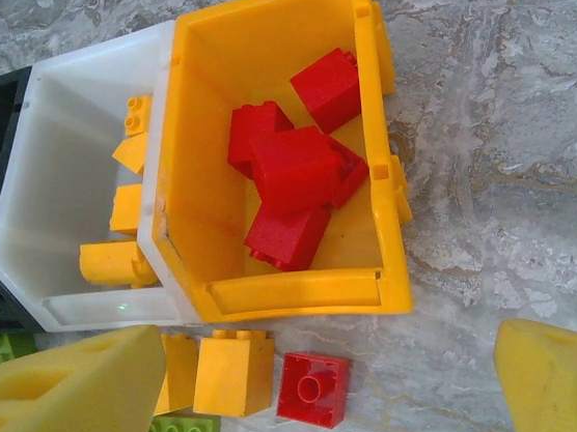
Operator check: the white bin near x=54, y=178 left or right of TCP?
Left.
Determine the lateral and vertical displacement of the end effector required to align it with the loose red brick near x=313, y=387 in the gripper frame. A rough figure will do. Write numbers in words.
Left one centimetre, down eleven centimetres.
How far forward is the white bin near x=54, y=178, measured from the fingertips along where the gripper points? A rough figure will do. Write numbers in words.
Eighteen centimetres.
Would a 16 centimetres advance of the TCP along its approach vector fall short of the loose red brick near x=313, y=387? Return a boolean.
False
